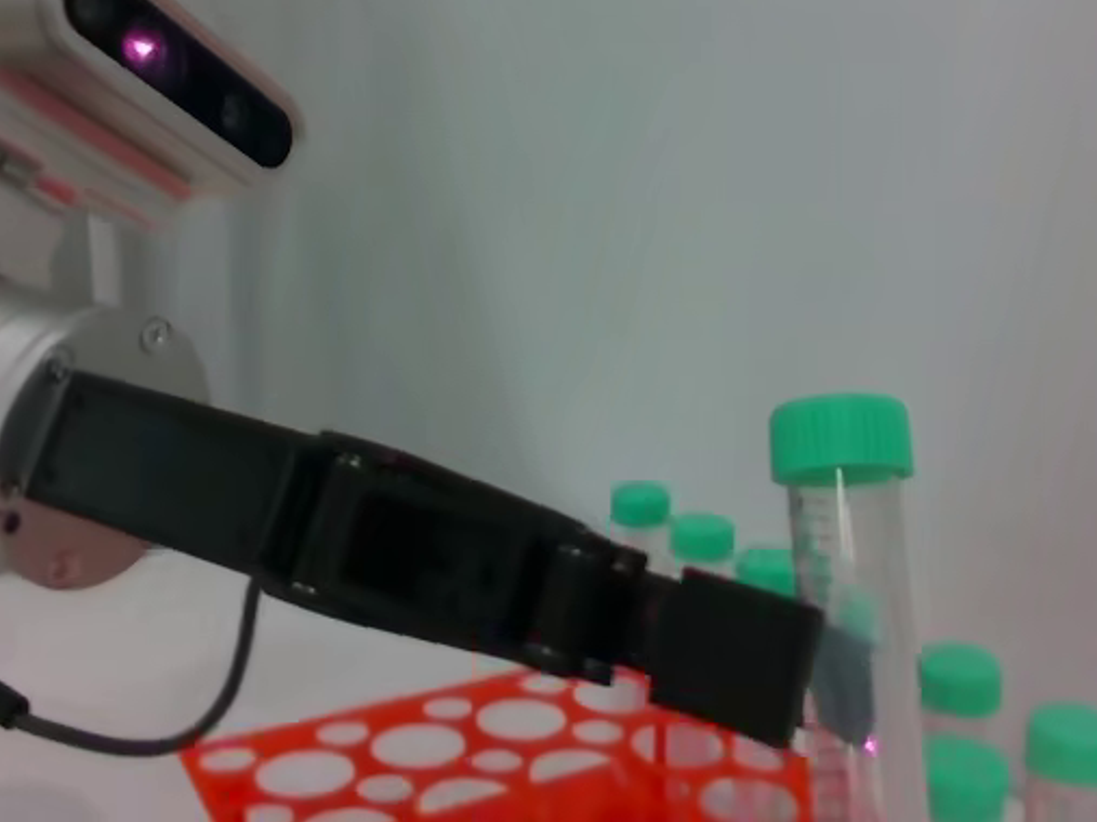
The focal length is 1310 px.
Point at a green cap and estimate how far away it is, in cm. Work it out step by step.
Location: (1076, 745)
Opposite edges: (1068, 783), (1083, 706)
Size in pixels = sqrt((1083 - 1068)**2 + (783 - 706)**2) = 78 px
Real size ~ 1.9 cm
Distance from the camera = focal length * real size / size in pixels = 1310 * 1.9 / 78 = 31.9 cm
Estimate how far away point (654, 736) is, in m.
0.429
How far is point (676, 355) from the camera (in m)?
0.674
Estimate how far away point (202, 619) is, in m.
0.653
